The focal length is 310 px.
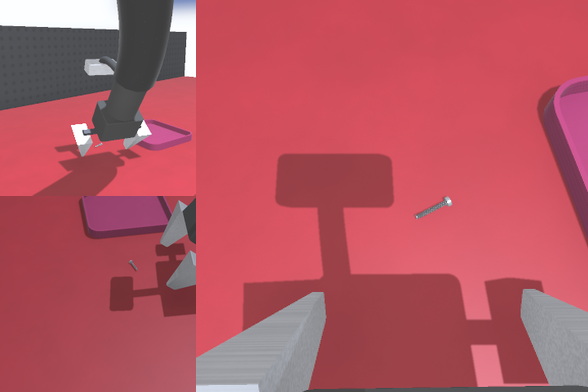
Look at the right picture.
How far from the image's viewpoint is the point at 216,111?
8.41 inches

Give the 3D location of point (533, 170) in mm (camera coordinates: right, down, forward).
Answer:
(87, -16, 188)

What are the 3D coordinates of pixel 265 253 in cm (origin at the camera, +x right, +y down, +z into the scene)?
(-7.3, 3.3, 18.0)

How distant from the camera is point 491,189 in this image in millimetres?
185

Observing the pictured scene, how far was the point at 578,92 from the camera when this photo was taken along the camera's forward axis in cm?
19.9

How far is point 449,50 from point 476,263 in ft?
0.491

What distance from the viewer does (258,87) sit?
21.8 centimetres

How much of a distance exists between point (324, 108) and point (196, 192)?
0.311ft

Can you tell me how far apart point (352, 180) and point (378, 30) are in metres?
0.119

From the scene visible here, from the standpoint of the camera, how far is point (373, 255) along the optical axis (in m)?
0.176

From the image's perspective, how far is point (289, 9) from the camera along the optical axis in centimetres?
24.0

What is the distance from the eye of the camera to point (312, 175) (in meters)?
0.194

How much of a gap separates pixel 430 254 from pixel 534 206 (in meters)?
0.068

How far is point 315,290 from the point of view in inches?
6.76

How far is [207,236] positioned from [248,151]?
0.057 meters

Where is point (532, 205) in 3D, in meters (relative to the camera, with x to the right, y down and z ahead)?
(0.083, 0.006, 0.180)

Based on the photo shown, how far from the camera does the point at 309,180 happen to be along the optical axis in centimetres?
19.3

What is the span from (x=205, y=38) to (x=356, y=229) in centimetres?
18.8
